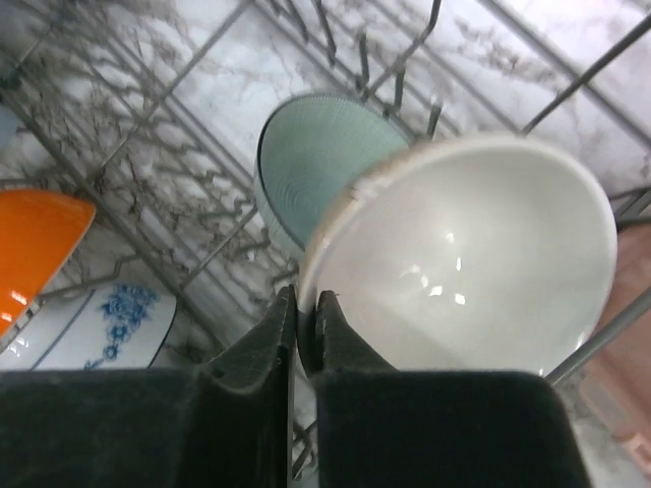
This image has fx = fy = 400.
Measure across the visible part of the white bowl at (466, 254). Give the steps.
Real size ≈ 10.7 cm
Edges: (308, 246), (614, 257)
Size in the image = √((614 − 308)² + (257 − 246)²) = 306 px
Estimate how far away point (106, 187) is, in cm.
33.3
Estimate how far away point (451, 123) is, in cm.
29.1
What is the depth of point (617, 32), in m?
0.275
